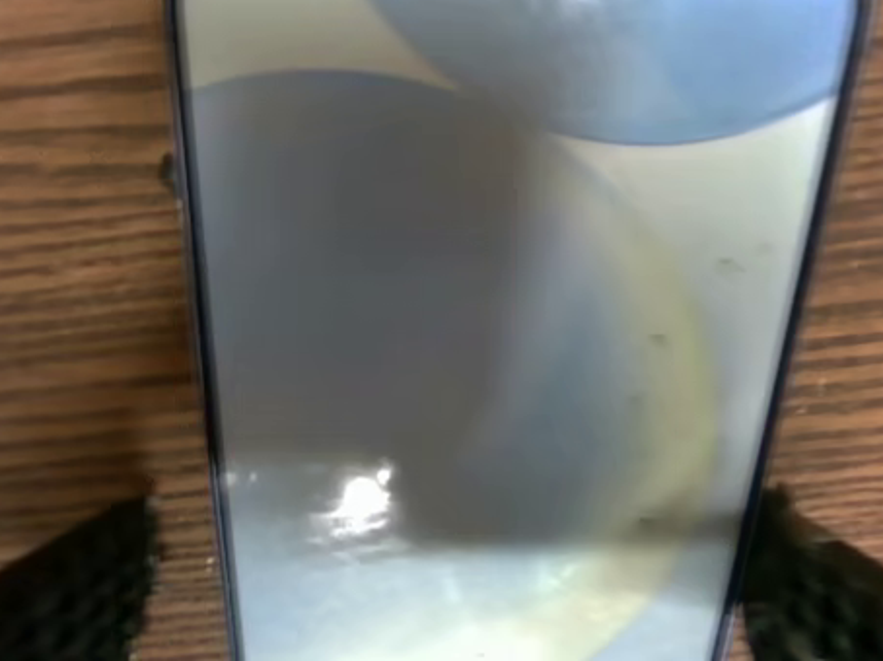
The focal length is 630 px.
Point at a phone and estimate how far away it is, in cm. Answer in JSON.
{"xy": [506, 146], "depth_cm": 7.4}
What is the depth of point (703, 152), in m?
0.075
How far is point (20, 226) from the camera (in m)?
0.081
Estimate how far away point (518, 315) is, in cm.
8.1
